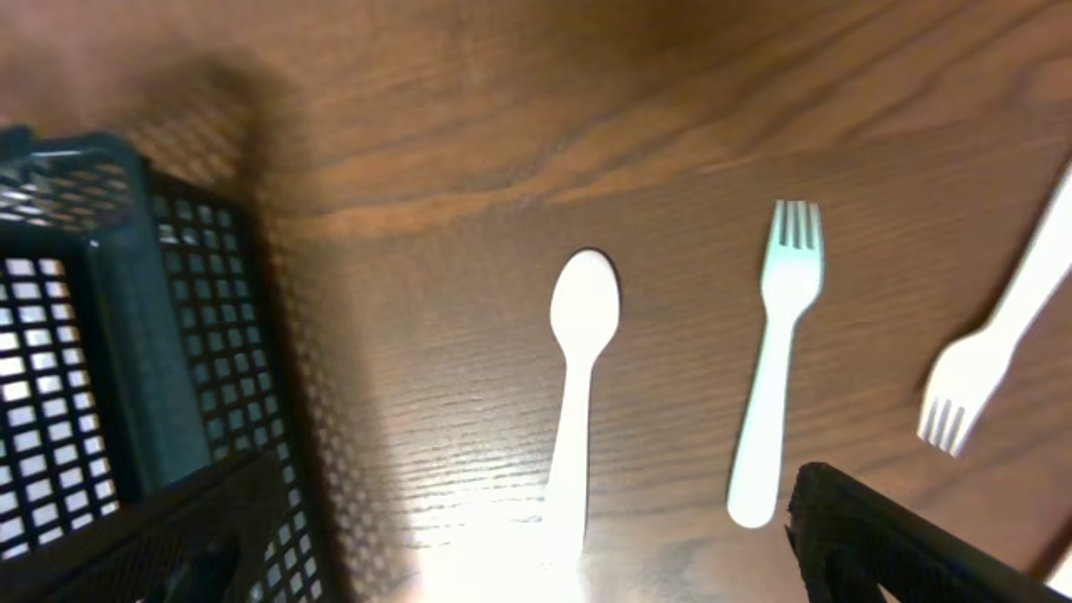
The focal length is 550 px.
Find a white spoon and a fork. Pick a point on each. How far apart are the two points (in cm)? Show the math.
White spoon: at (587, 304), depth ≈ 27.2 cm
Fork: at (791, 282), depth ≈ 25.2 cm
Offset in the image plane ≈ 9.4 cm
Depth offset = 27.2 − 25.2 = 2.0 cm
Total distance = √(offset in the image plane² + depth offset²) = √(9.4² + 2.0²) = 9.6 cm
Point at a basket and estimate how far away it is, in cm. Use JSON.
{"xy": [143, 376], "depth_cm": 30.7}
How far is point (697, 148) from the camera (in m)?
0.266
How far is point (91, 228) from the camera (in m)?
0.294
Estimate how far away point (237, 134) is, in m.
0.299
